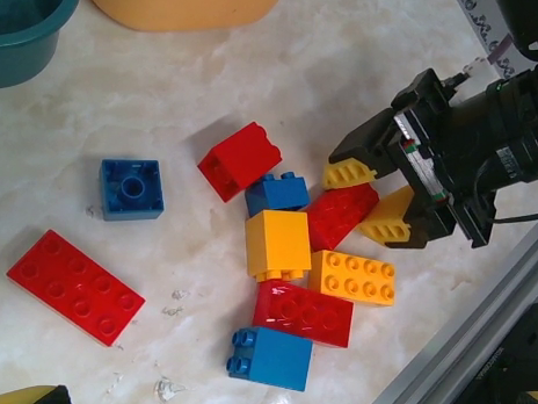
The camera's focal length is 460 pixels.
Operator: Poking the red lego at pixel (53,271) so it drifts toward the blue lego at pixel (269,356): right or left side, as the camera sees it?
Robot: left
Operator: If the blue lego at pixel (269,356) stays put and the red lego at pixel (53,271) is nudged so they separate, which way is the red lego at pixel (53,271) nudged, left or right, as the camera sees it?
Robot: left
